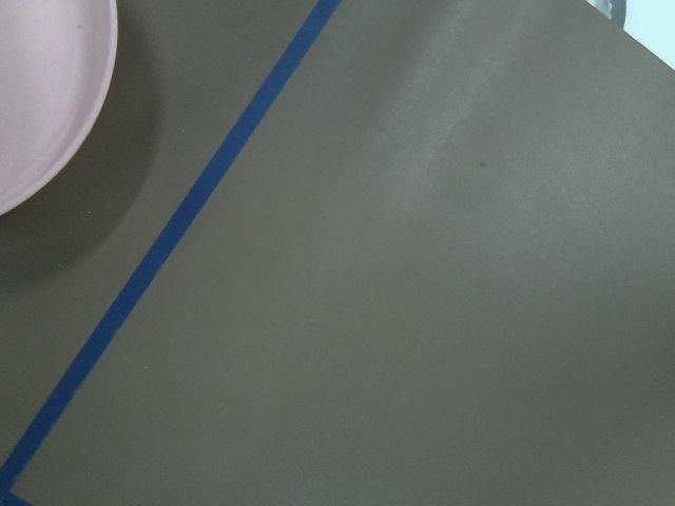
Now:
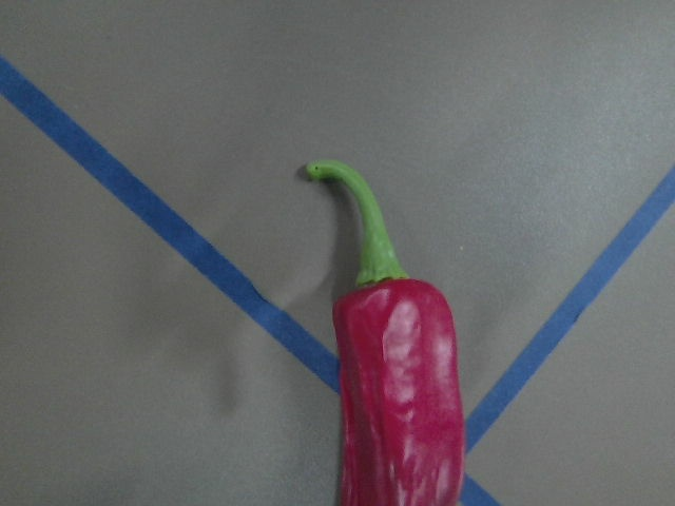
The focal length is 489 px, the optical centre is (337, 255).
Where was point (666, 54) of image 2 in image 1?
out of view
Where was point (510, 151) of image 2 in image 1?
out of view
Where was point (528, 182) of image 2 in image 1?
out of view
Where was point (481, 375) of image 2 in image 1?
out of view
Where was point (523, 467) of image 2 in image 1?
out of view
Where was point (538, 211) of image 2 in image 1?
out of view
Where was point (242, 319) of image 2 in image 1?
out of view
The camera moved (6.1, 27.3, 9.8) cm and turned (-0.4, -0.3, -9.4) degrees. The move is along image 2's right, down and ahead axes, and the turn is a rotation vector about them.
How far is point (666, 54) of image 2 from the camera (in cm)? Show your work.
In image 1: out of view, so can't triangulate
Depth: about 20.1 cm
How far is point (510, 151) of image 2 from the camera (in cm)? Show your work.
In image 1: out of view, so can't triangulate
Depth: about 19.4 cm
